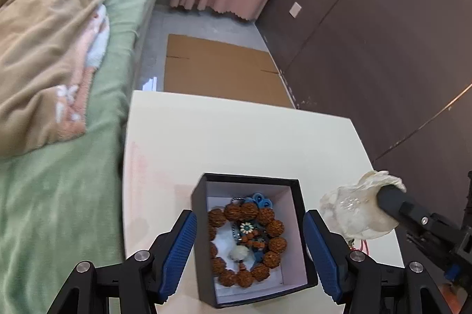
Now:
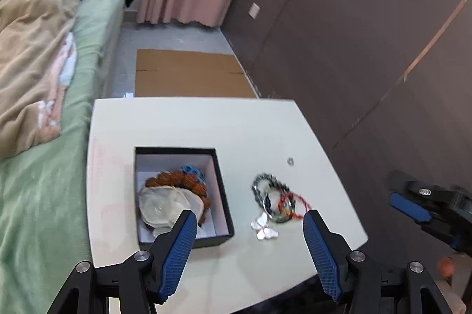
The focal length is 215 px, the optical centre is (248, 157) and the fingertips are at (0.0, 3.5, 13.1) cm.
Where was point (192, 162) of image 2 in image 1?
[265, 191]
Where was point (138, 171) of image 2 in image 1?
[207, 201]
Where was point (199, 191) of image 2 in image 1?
[276, 230]
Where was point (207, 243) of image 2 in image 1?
[281, 291]
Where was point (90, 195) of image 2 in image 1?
[129, 223]
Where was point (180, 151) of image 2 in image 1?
[255, 181]
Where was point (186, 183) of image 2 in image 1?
[261, 220]
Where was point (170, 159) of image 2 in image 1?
[241, 187]
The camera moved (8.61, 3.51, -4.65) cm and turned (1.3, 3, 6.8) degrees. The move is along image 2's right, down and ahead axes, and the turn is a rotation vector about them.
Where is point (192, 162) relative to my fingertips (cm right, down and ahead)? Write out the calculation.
Same point in image 1: (265, 191)
Lens distortion: small
Without the rotation = (265, 191) rotated by (-1.3, -3, -6.8) degrees = (258, 194)
Shift in x = 258 − 192 = 66 px
Pixels from centre = 258 − 248 = 10 px
Depth = (focal length × move right − pixels from centre × move ahead) ÷ shift = (215 × 8.61 − 10 × (-4.65)) ÷ 66 = (1851.15 − (-46.5)) ÷ 66 = 1897.65 ÷ 66 = 28.8 cm
Right of the camera ≈ -7.8 cm
Down from the camera ≈ 0.6 cm
From the fingertips = (right, down, depth) − fingertips = (-7.8, 0.6, 28.8) − (0.0, 3.5, 13.1) = (-7.8, -2.9, 15.7) cm
Would the fingertips close on that exact spot? no
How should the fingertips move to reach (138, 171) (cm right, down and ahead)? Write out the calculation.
Same point in image 1: (207, 201)
Lens distortion: too large to triangulate
Depth by eye ≈ 26.4 cm
Right of the camera ≈ -15.0 cm
Down from the camera ≈ 1.8 cm
From the fingertips = (right, down, depth) − fingertips = (-15.0, 1.8, 26.4) − (0.0, 3.5, 13.1) = (-15.0, -1.7, 13.3) cm
Would the fingertips close on that exact spot? no
